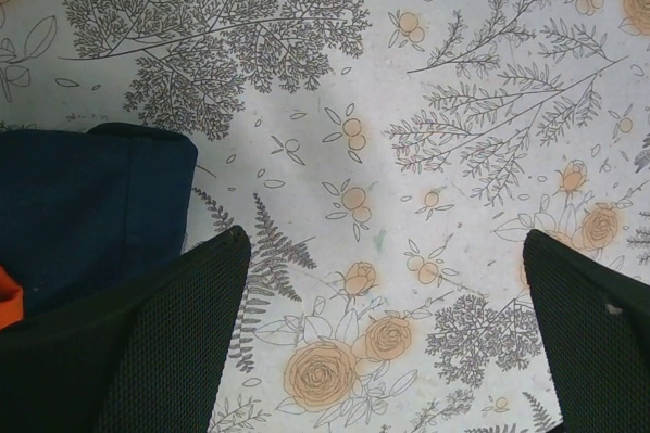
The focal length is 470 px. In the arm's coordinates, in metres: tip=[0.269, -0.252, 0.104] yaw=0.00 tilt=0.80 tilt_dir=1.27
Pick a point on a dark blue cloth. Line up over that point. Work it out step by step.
Dark blue cloth: at (61, 204)
Spot straight below the gripper: (335, 193)
Gap right in the image ≈ -0.115 m
Gap up in the image ≈ 0.003 m
Image right, in the arm's axes = (cos(yaw), sin(yaw)) = (cos(0.00), sin(0.00)) = (1.000, 0.000)
Image up, in the arm's axes = (-sin(yaw), cos(yaw)) = (0.000, 1.000)
Move = gap right × image right + gap up × image up = -0.115 × (1.000, 0.000) + 0.003 × (0.000, 1.000) = (-0.115, 0.003) m
Goal = tip + move = (0.269, -0.252) + (-0.115, 0.003) = (0.154, -0.249) m
Distance to move = √((-0.115)² + 0.003²) = 0.115 m
Lined up to begin with (within 0.02 m)? 0.115 ≥ 0.02, so no
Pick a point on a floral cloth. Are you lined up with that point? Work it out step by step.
Floral cloth: at (448, 80)
Spot straight below the gripper: (335, 193)
Gap right in the image ≈ 0.060 m
Gap up in the image ≈ 0.058 m
Image right, in the arm's axes = (cos(yaw), sin(yaw)) = (cos(0.00), sin(0.00)) = (1.000, 0.000)
Image up, in the arm's axes = (-sin(yaw), cos(yaw)) = (0.000, 1.000)
Move = gap right × image right + gap up × image up = 0.060 × (1.000, 0.000) + 0.058 × (0.000, 1.000) = (0.060, 0.058) m
Goal = tip + move = (0.269, -0.252) + (0.060, 0.058) = (0.329, -0.194) m
Distance to move = √(0.060² + 0.058²) = 0.083 m
Lined up (within 0.02 m)? 0.083 ≥ 0.02, so no
